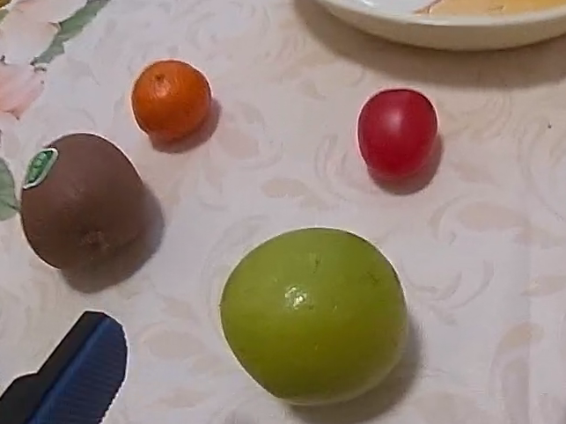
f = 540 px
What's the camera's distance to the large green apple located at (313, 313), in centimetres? 13.0
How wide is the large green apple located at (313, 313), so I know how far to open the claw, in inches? 1.9
